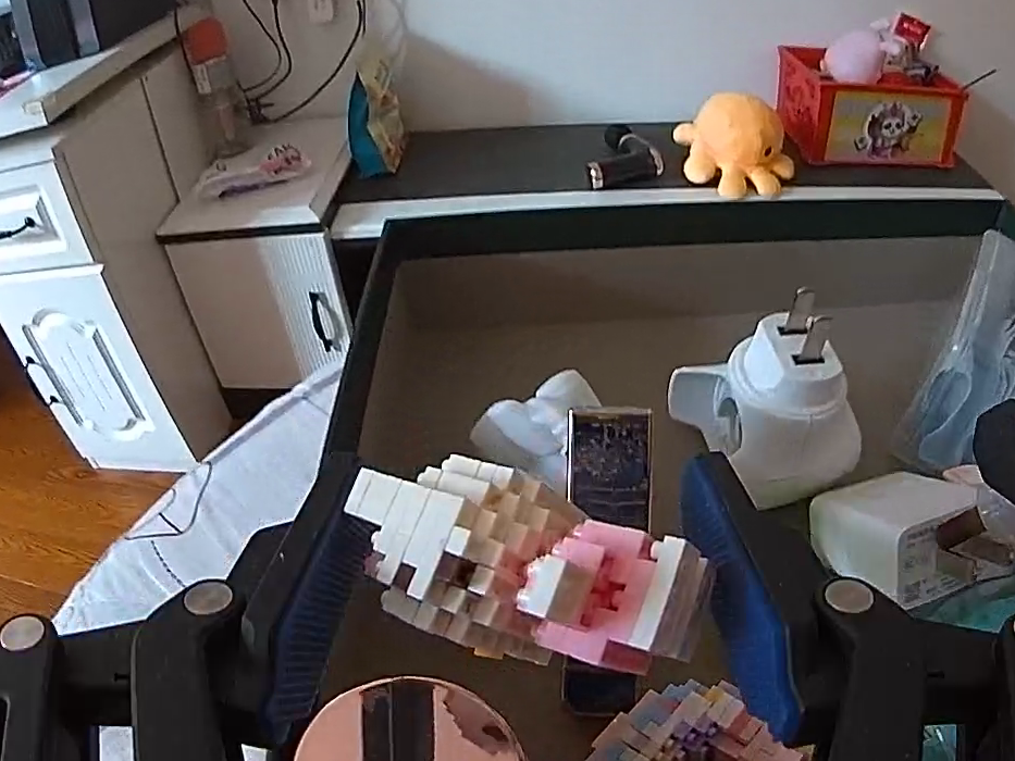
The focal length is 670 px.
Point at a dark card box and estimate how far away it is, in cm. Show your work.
Location: (611, 465)
Endpoints: (568, 469), (652, 469)
Apparent size = 652 - 568 = 84 px
Real size ~ 2.0 cm
Depth = focal length * real size / apparent size = 670 * 2.0 / 84 = 16.0 cm
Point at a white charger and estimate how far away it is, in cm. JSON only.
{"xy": [896, 531], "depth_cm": 13.9}
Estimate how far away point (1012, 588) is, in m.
0.130
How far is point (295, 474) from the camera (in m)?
0.223
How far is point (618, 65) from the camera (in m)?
1.194
